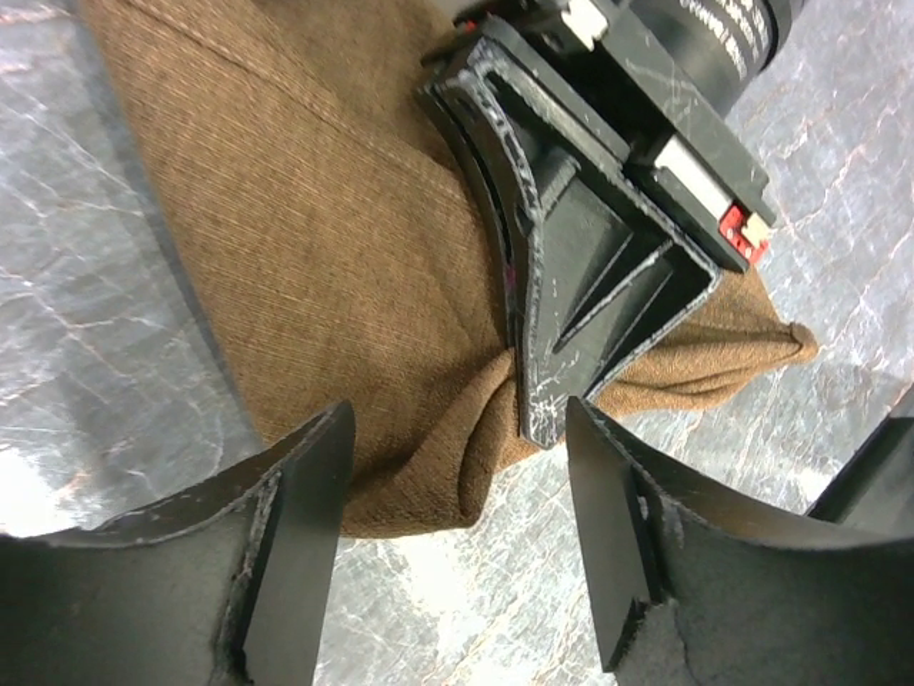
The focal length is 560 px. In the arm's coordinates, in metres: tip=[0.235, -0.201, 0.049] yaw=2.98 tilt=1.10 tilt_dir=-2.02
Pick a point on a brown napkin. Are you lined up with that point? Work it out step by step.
Brown napkin: pixel (324, 225)
Going straight down, the gripper lands at: (410, 417)
Error right in the image ≈ -0.031 m
Error up in the image ≈ 0.057 m
Image right, in the arm's axes = (cos(yaw), sin(yaw)) = (cos(2.98), sin(2.98)) = (-0.987, 0.161)
Image up, in the arm's axes = (-sin(yaw), cos(yaw)) = (-0.161, -0.987)
Move = error right × image right + error up × image up = -0.031 × (-0.987, 0.161) + 0.057 × (-0.161, -0.987) = (0.021, -0.061) m
Goal = tip + move = (0.235, -0.201) + (0.021, -0.061) = (0.256, -0.262) m
Distance to move = √(0.021² + (-0.061)²) = 0.065 m
Lined up (within 0.02 m)? 0.065 ≥ 0.02, so no
